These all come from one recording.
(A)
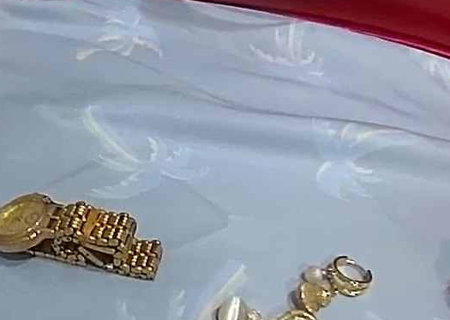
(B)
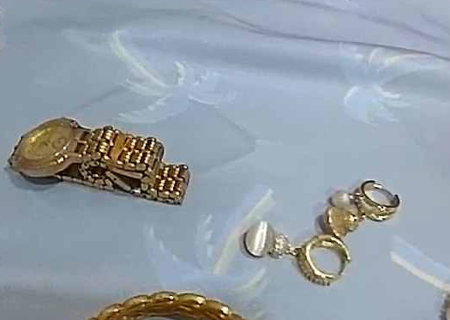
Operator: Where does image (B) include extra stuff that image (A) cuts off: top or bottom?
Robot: bottom
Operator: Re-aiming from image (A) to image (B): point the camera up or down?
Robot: down
